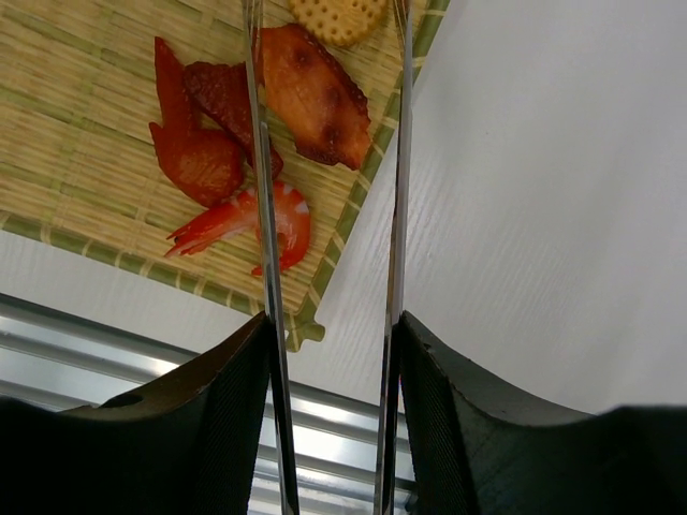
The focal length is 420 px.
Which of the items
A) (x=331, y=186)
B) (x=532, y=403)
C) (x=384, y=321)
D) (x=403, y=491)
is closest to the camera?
(x=532, y=403)

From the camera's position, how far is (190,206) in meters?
0.22

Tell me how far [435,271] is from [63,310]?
0.21 metres

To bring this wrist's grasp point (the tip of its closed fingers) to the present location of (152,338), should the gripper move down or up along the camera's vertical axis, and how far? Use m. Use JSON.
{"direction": "down", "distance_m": 0.025}

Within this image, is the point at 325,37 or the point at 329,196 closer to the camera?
the point at 325,37

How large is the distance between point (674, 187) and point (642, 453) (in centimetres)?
29.4

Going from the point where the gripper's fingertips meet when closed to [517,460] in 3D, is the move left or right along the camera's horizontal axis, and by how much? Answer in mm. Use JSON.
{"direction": "right", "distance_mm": 25}

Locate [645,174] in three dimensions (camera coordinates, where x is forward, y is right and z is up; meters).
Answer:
(0.252, 0.183, 0.053)

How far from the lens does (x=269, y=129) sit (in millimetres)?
210

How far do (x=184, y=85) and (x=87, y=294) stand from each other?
0.13m

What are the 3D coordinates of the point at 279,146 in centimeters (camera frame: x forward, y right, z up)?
(21.5, -3.3, 5.9)

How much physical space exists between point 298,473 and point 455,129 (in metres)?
0.24

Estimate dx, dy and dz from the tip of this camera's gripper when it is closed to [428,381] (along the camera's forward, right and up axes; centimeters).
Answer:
(-5.5, 2.3, -0.7)

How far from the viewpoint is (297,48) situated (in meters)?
0.19

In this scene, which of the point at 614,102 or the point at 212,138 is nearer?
the point at 212,138

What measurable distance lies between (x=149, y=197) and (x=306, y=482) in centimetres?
20.5

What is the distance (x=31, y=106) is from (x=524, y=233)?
27.0cm

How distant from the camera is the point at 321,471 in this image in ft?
0.92

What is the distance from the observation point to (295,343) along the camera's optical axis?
0.727ft

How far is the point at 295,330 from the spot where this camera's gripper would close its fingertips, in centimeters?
7.8

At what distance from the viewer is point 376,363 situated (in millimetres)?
263

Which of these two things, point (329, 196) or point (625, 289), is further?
point (625, 289)

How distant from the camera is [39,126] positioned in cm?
20.1

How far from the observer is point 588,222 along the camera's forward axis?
0.840ft

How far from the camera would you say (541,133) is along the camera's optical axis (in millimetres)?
238

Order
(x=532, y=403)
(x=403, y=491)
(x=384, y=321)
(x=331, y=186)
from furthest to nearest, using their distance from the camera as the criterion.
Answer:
1. (x=403, y=491)
2. (x=384, y=321)
3. (x=331, y=186)
4. (x=532, y=403)

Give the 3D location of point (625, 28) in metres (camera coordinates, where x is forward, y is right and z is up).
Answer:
(0.229, 0.155, 0.128)
